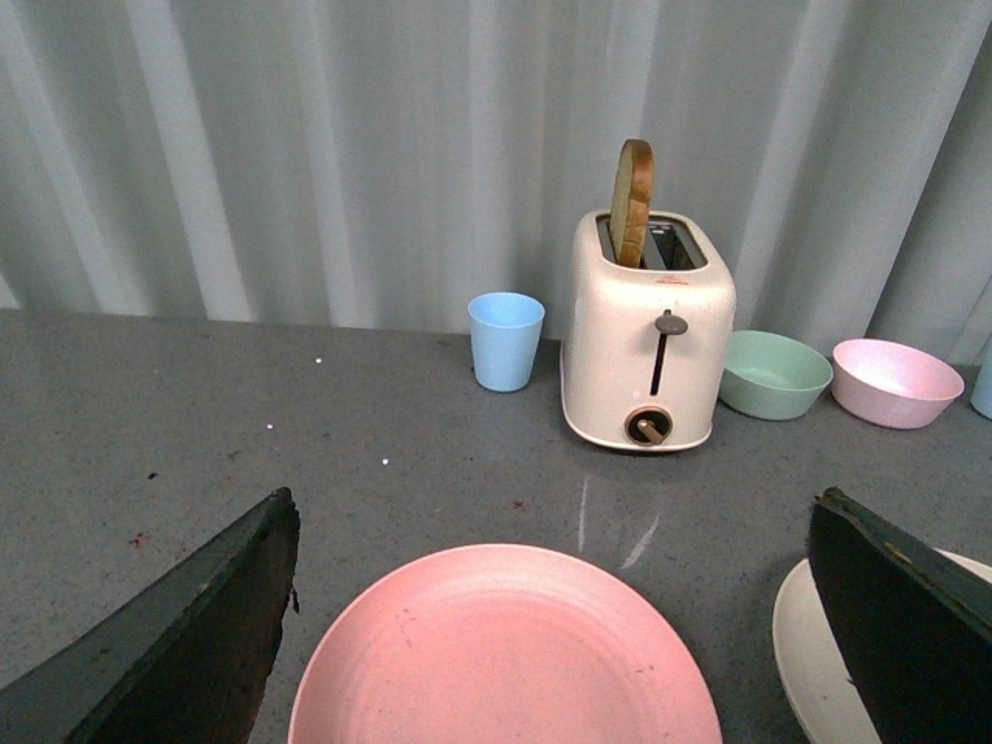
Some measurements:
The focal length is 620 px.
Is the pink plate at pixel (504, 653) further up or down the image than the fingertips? Down
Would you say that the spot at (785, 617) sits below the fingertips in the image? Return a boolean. True
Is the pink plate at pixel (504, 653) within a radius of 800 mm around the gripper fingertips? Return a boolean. True
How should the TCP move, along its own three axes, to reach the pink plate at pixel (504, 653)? 3 mm left / 272 mm down / 172 mm forward
